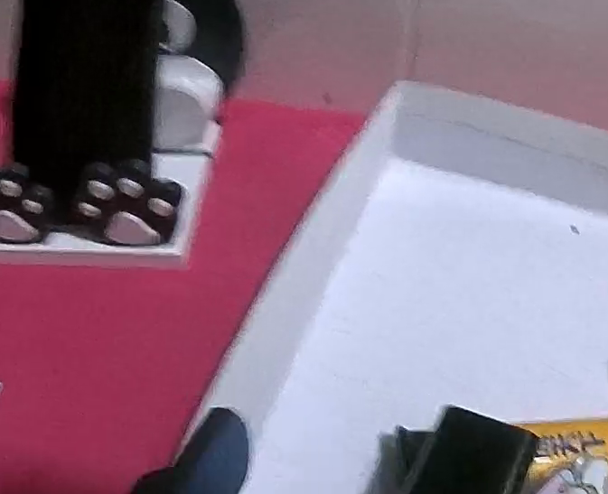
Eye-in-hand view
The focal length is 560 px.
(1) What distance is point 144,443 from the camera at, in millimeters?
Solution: I'd say 171 mm.
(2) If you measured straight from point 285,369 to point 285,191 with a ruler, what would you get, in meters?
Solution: It comes to 0.098 m.
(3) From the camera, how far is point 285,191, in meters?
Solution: It's about 0.257 m away.
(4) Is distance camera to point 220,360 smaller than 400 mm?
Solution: yes
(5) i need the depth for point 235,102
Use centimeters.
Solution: Around 31.0 cm.
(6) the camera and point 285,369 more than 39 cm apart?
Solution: no
